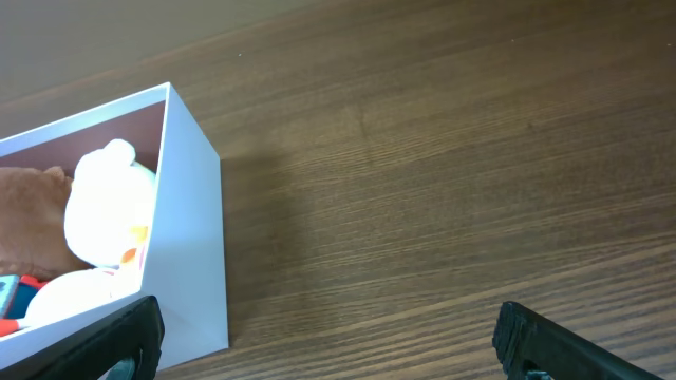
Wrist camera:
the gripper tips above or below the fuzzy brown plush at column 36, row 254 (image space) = below
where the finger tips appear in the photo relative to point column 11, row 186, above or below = below
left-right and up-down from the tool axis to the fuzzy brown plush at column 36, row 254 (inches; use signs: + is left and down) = +8.4, +2.8
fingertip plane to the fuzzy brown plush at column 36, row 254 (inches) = 5.0
